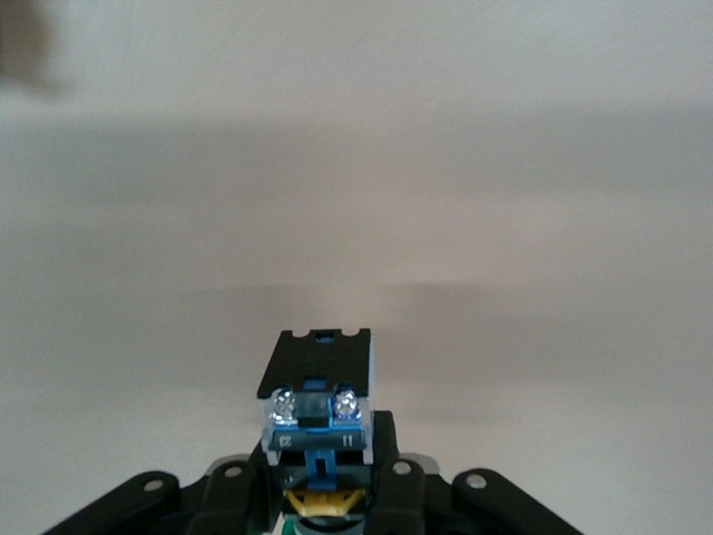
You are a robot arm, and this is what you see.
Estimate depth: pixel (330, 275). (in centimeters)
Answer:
~20 cm
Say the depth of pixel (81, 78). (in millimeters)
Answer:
~165 mm
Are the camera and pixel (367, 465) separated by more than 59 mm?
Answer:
Yes
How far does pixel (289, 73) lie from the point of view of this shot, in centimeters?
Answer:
~16 cm
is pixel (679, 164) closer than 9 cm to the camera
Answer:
No
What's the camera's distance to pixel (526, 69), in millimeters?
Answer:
~161 mm
